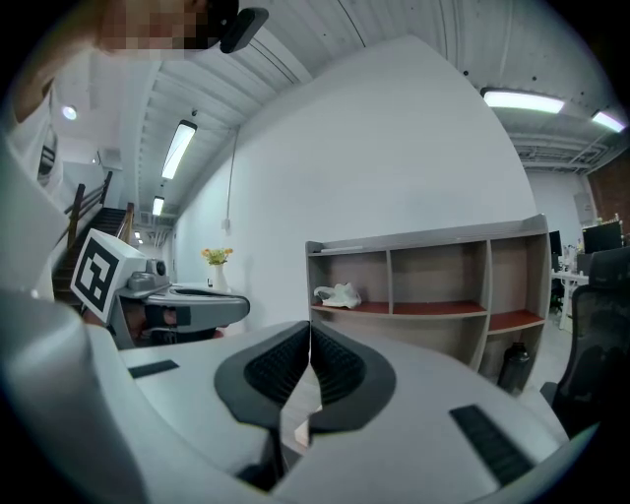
distance from camera to point (445,195): 439 mm.
point (357,182) range from camera: 642 mm.
estimated depth of point (259,314): 1001 mm.
nearer the camera, point (340,360) or point (205,170): Point (340,360).
point (261,312) or point (178,275) farther away: Point (178,275).
